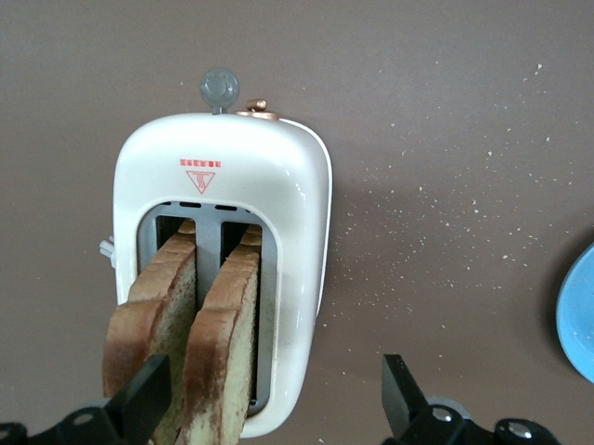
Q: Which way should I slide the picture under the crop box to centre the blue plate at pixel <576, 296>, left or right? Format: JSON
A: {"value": "left"}
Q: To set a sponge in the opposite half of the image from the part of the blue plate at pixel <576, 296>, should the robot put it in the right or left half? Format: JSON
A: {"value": "left"}
